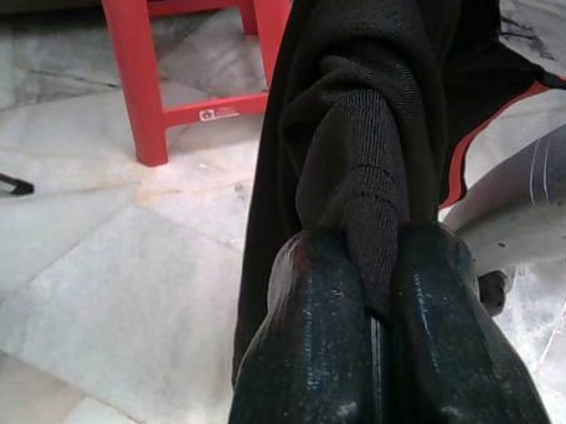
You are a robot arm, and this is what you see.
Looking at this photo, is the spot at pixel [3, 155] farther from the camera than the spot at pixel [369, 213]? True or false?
True

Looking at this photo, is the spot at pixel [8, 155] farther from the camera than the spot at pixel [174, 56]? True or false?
False

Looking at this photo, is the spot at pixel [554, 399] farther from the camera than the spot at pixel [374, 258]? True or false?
True

